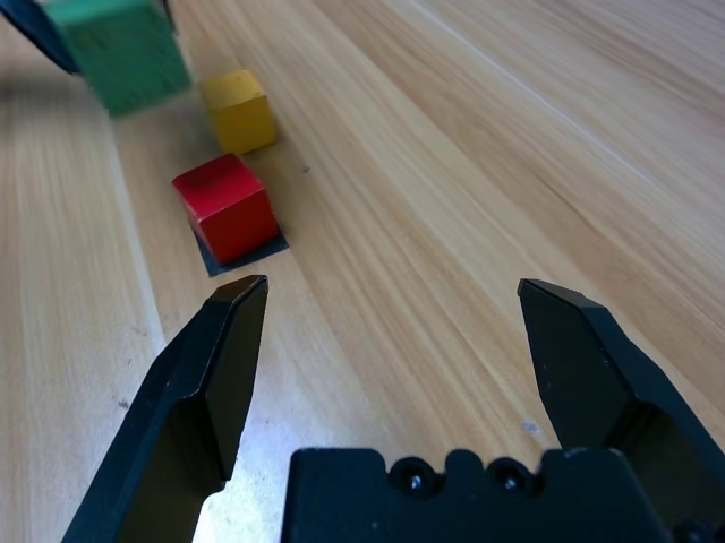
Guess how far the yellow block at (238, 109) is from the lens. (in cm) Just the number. 29.5
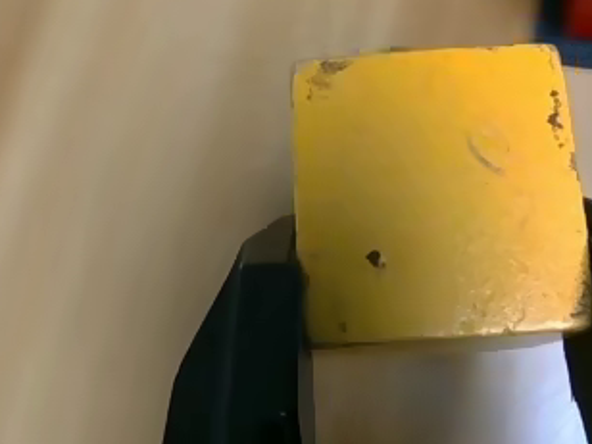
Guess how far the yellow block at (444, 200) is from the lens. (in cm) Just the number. 10.7
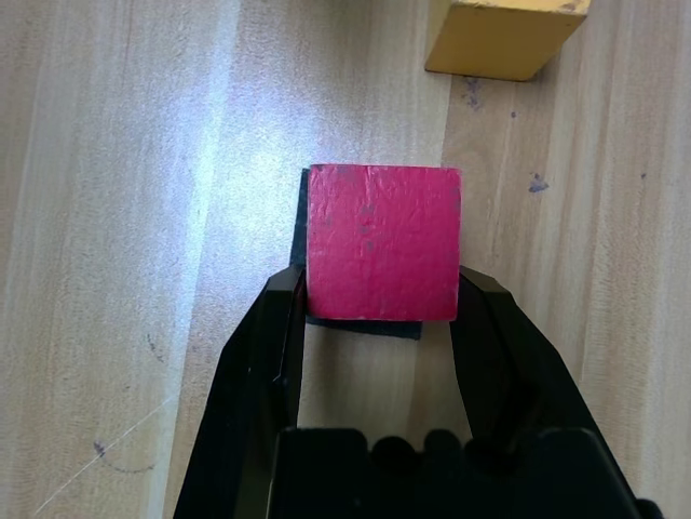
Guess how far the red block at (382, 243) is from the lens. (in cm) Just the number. 11.8
